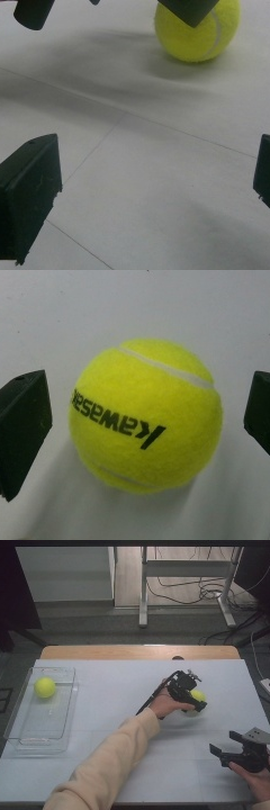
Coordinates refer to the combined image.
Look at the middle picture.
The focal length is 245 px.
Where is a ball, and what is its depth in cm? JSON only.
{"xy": [145, 415], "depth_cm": 8.0}
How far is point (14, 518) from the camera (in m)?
0.118
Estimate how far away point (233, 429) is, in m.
0.151
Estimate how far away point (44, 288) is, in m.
0.174
